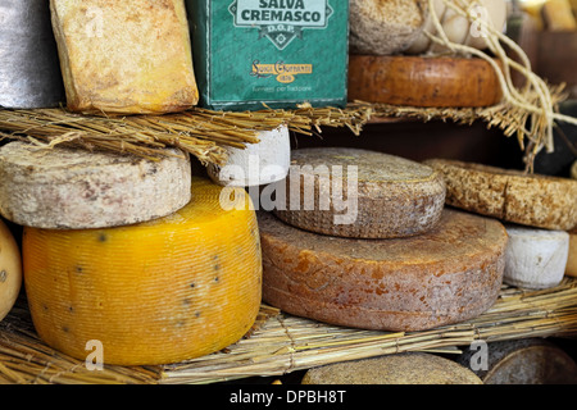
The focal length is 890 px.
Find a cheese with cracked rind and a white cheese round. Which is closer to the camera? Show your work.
Cheese with cracked rind: pixel (149, 283), depth ≈ 94.8 cm
White cheese round: pixel (255, 162), depth ≈ 104.8 cm
Comparison: 94.8 < 104.8
Closer: cheese with cracked rind
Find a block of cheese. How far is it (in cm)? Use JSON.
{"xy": [385, 273], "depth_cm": 104.9}
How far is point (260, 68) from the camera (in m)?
1.113
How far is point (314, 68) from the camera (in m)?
1.154
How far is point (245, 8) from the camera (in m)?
1.085
